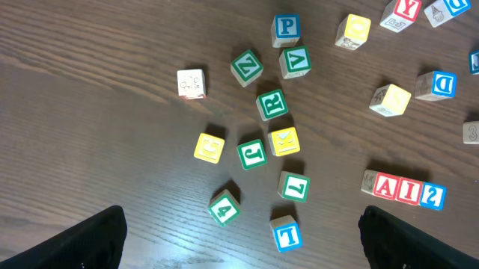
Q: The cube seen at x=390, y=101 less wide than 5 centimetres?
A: yes
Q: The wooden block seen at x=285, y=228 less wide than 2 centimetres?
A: no
